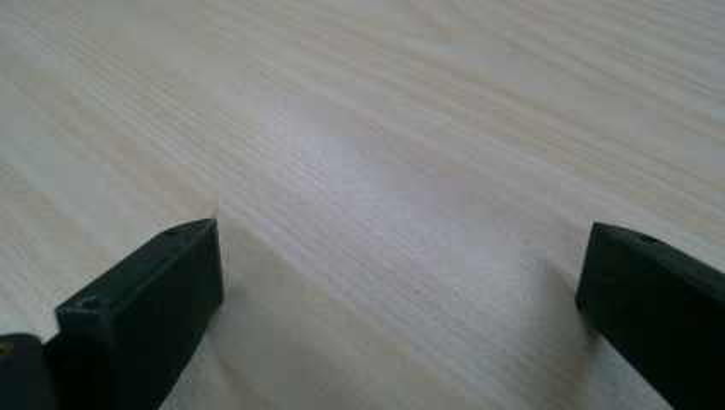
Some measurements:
Prompt: Say whether the spot at pixel (406, 69) is located less than 3.8 inches from the camera that shot this. Answer in JSON.
Response: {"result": false}

Prompt: Checking: how far is the spot at pixel (430, 79) from the spot at pixel (476, 187)? Answer in inches. Answer in JSON.
Response: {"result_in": 1.8}

Prompt: What distance is the spot at pixel (672, 93) from the camera at? Answer in inches. Answer in JSON.
Response: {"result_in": 5.1}

Prompt: closer one? the spot at pixel (400, 53) / the spot at pixel (476, 187)
Answer in JSON.
Response: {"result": "spot at pixel (476, 187)"}

Prompt: Work out how far the spot at pixel (430, 79) is from the camera's viewpoint. Answer in inches. Answer in JSON.
Response: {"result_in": 5.2}

Prompt: What is the true 3D distance from the spot at pixel (146, 117) to the spot at pixel (293, 123)? Answer in inches. Answer in JSON.
Response: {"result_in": 2.0}

Prompt: the spot at pixel (293, 123) further than 8.3 inches from cam
Answer in JSON.
Response: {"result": false}

Prompt: How far would I have to move to get from the spot at pixel (400, 53) to the spot at pixel (672, 93) in a straight line? Answer in inches. Answer in JSON.
Response: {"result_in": 3.8}

